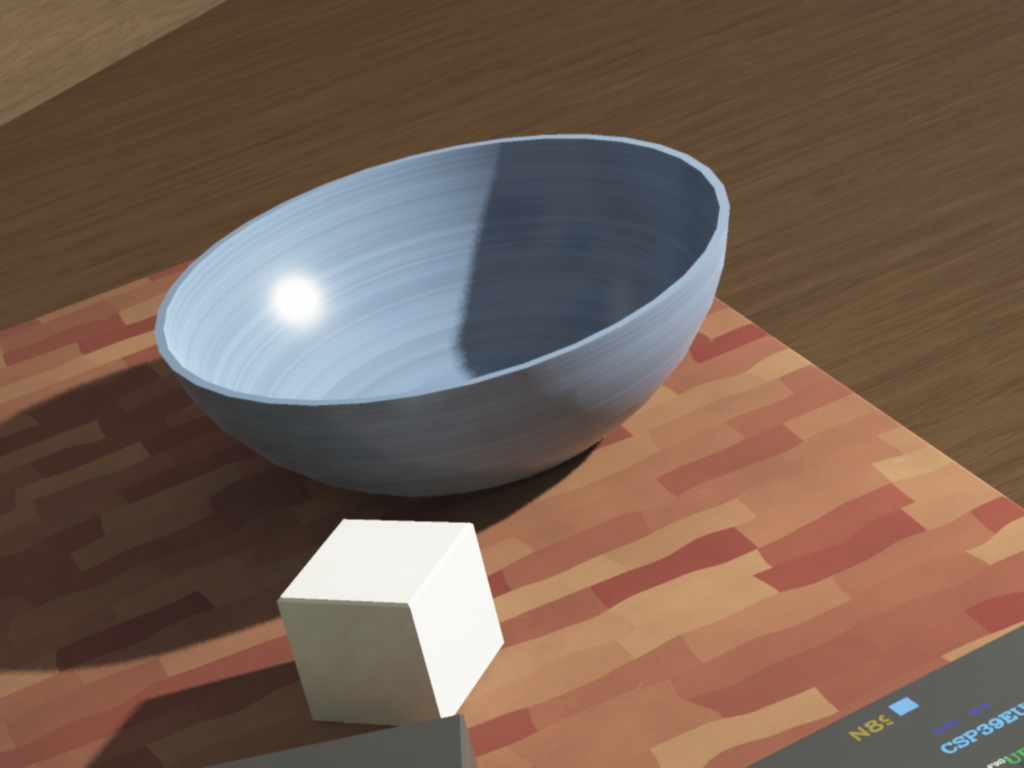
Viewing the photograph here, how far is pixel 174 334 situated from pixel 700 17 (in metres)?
3.078

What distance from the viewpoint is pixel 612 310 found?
89.0cm

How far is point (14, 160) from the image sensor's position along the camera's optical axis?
3.962m

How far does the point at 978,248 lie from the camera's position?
9.876 feet

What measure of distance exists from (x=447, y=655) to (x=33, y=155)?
10.956ft

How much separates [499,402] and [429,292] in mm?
158

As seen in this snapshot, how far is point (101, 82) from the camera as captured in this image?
4.190 m

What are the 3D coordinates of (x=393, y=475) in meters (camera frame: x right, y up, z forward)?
(-0.035, -0.027, 0.791)

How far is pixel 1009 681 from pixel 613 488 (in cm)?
19.1

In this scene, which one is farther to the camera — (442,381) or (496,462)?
(442,381)

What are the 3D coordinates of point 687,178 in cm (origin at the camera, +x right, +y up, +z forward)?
(5.6, 6.6, 86.6)

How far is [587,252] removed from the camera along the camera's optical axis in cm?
90.5

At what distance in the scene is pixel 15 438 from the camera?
3.074ft

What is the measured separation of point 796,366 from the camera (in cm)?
85.7

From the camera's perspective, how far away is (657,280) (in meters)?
0.878

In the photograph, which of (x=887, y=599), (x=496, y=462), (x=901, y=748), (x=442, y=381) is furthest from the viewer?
(x=442, y=381)

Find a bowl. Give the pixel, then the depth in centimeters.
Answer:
(452, 311), 91.6 centimeters

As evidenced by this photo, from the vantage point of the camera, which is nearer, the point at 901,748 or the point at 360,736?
the point at 901,748
